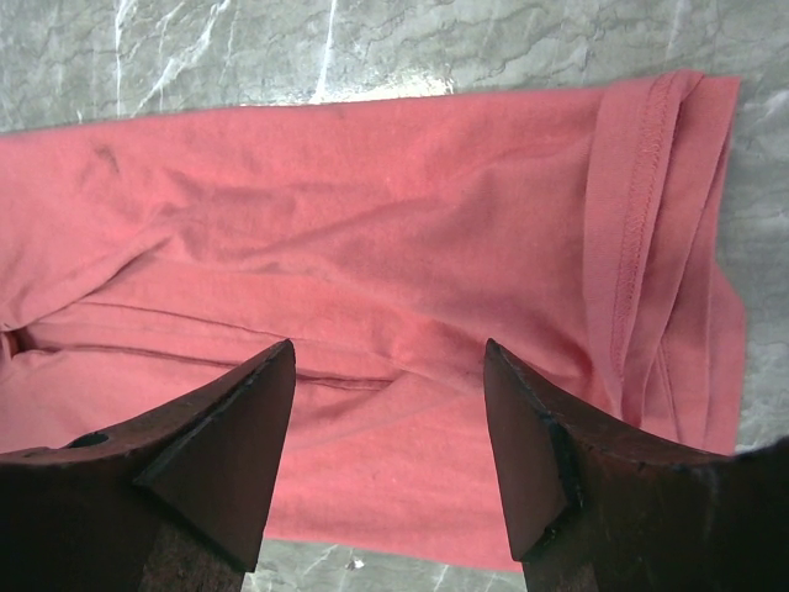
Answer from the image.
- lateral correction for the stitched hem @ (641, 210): right
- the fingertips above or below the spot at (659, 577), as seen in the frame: above
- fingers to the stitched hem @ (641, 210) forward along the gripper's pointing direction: 57 mm
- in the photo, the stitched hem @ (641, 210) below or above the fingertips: above
